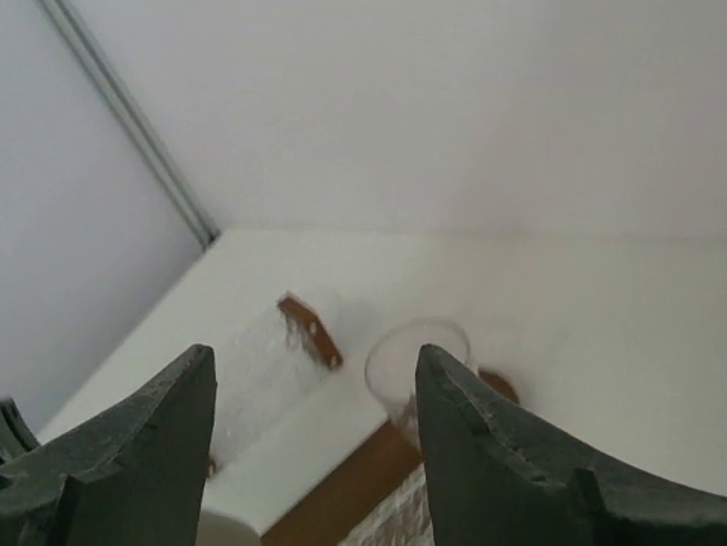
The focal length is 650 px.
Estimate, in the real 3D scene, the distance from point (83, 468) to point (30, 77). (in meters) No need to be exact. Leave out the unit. 0.92
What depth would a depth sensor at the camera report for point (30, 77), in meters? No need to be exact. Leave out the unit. 0.84
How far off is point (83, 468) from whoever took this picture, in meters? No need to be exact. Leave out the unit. 0.08
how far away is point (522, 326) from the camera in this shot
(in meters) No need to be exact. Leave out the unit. 0.64
